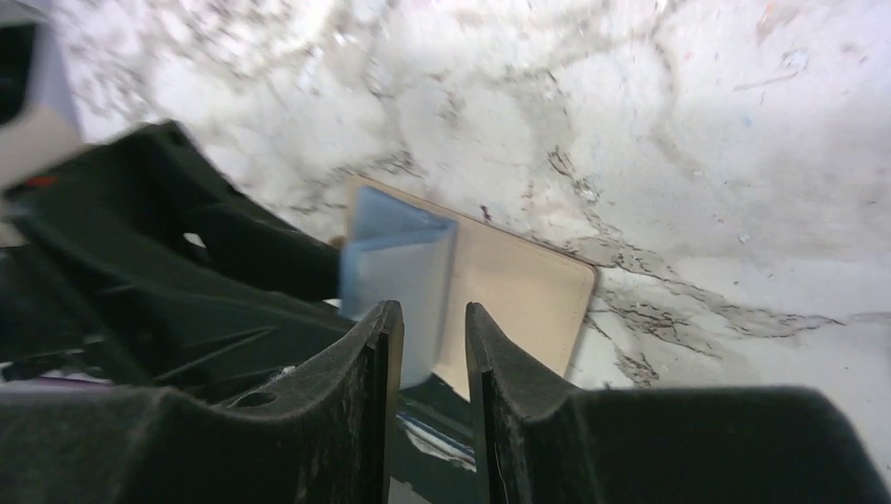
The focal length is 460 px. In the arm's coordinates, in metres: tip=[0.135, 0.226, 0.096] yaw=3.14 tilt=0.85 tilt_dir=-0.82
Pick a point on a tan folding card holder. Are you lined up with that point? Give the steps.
Tan folding card holder: at (530, 284)
Going straight down, the gripper lands at: (549, 252)
Offset right in the image: about -0.010 m
Offset up in the image: about -0.018 m
Image right, in the arm's axes = (cos(yaw), sin(yaw)) = (cos(3.14), sin(3.14)) = (-1.000, 0.002)
Image up, in the arm's axes = (-sin(yaw), cos(yaw)) = (-0.002, -1.000)
Move = offset right * image right + offset up * image up = -0.010 * (-1.000, 0.002) + (-0.018) * (-0.002, -1.000) = (0.010, 0.018) m
Goal = tip + move = (0.135, 0.226) + (0.010, 0.018) = (0.145, 0.244) m
Length of the move = sqrt(0.010^2 + 0.018^2) = 0.021 m
Lined up (within 0.02 m)? 0.021 >= 0.02, so no
